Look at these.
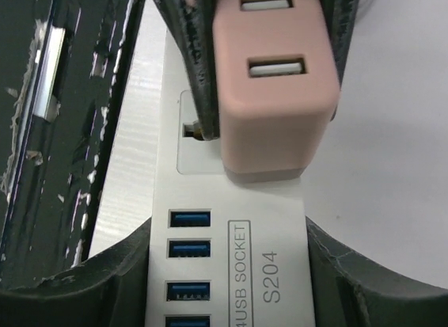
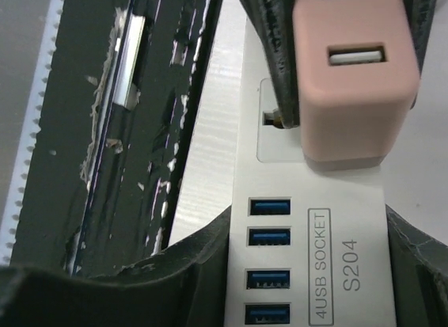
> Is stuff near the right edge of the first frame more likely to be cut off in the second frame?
yes
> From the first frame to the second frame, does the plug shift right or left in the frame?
right
